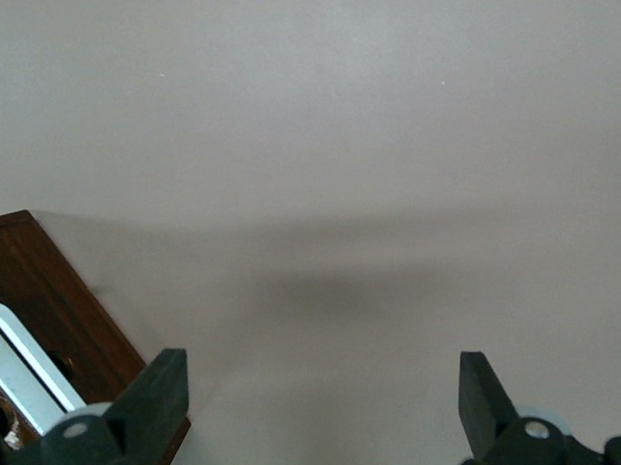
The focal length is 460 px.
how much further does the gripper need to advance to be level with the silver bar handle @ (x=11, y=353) 24.8 cm forward.
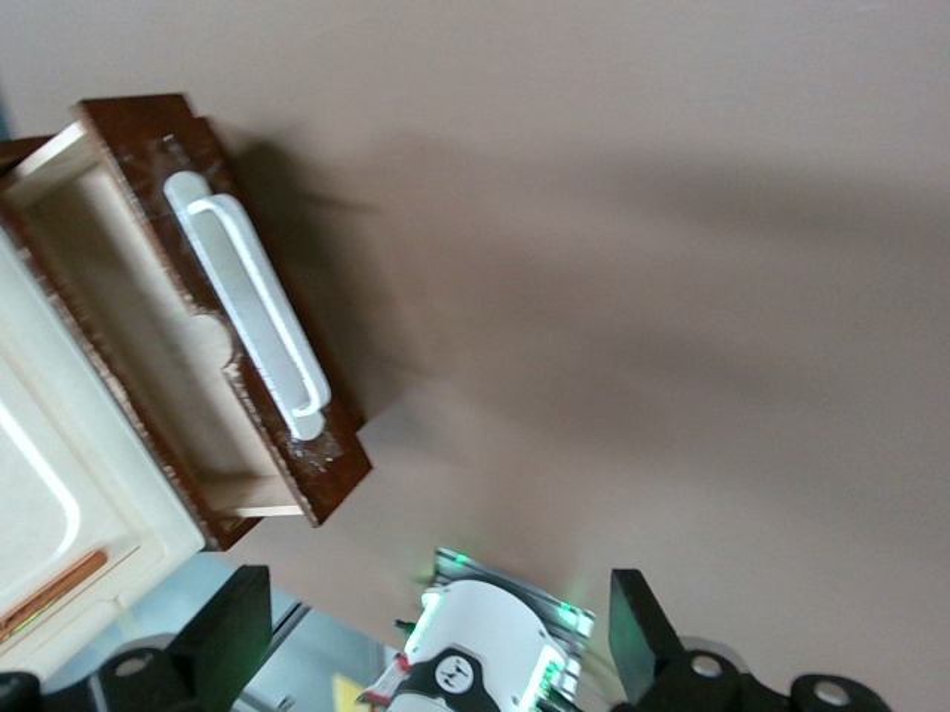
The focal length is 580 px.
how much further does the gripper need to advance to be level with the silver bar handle 26.6 cm forward.
